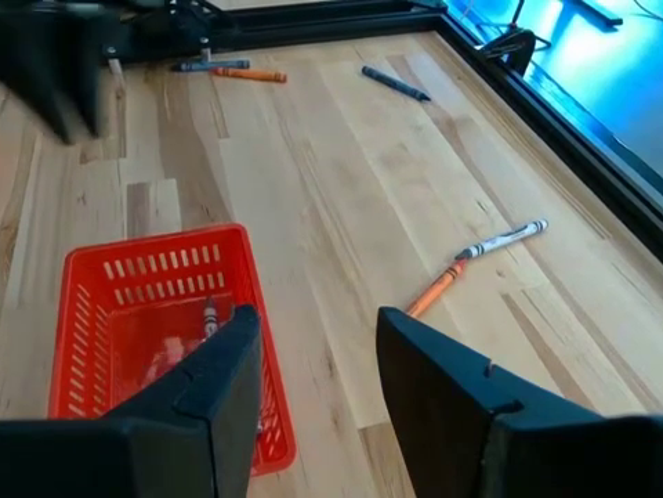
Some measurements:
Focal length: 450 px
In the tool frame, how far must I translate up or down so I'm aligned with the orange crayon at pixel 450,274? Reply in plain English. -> The up/down move of the end effector in its own frame that lines it up with the orange crayon at pixel 450,274 is 7.8cm down.
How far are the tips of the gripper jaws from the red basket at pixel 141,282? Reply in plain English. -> 21.9cm, roughly.
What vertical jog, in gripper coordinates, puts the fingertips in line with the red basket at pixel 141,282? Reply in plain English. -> The up/down move of the end effector in its own frame that lines it up with the red basket at pixel 141,282 is 7.1cm down.
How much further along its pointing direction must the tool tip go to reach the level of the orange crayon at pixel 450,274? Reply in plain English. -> I'd say 20.9cm.
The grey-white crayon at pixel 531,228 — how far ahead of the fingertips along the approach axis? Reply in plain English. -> 25.0cm from the fingertips.
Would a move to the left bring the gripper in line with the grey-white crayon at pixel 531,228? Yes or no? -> No.
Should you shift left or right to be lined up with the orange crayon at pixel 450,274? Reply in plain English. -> Right, I think.
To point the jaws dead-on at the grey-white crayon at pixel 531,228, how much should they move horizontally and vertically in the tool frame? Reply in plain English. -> Move the gripper 19.0cm to the right and 5.6cm down.
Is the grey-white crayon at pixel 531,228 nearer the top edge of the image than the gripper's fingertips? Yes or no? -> Yes.
